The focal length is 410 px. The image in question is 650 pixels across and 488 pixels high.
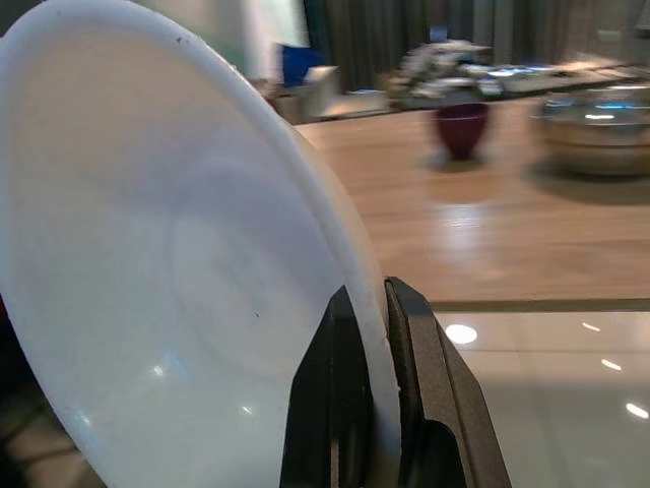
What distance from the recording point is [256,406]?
0.148 m

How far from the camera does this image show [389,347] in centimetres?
7.0

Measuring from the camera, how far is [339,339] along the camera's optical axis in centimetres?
7.3

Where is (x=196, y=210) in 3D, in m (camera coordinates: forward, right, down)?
(0.141, -0.045, -0.009)

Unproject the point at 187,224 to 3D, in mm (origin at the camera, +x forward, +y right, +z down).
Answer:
(144, -49, -5)

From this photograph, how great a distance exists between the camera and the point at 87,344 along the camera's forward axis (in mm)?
157

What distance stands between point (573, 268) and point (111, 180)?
318 millimetres

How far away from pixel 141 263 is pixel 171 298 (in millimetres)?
17

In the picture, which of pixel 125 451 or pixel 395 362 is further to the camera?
pixel 125 451

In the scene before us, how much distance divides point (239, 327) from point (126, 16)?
10.6cm

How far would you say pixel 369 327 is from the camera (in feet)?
0.225

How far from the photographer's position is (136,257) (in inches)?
6.05

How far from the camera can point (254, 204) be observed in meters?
0.126

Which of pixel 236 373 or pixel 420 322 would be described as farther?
pixel 236 373

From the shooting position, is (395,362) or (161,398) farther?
(161,398)

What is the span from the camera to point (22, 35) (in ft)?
0.273

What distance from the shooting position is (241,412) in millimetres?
150

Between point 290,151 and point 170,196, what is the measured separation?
0.305 feet

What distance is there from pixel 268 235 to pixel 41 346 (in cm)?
10.3

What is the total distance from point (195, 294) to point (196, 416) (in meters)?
0.046

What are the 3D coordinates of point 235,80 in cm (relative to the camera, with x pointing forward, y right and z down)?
(6.4, -1.5, -2.5)
